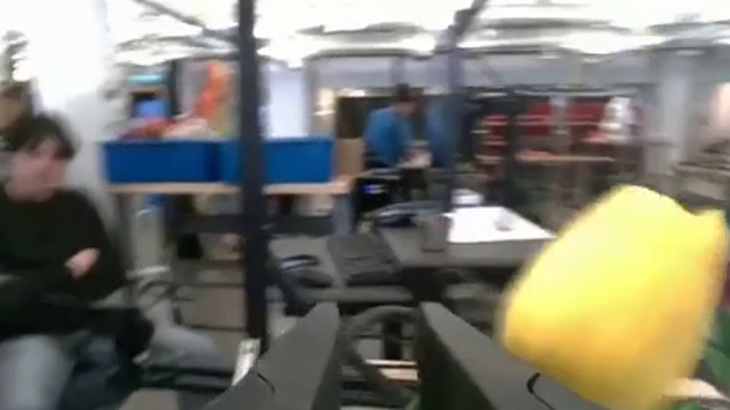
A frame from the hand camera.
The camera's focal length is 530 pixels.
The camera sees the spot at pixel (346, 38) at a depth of 402 centimetres.
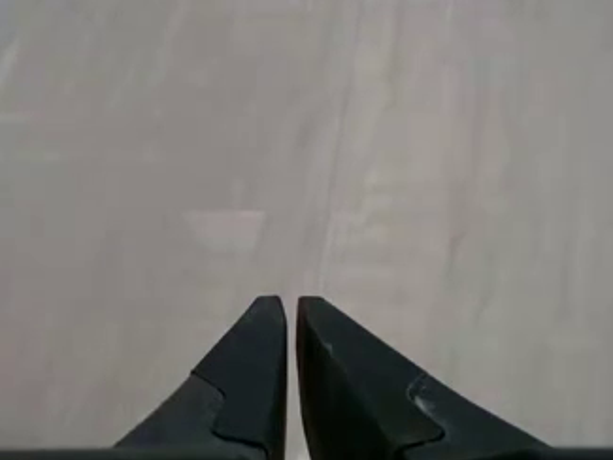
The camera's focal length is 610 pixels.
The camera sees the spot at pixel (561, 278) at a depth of 15 centimetres.
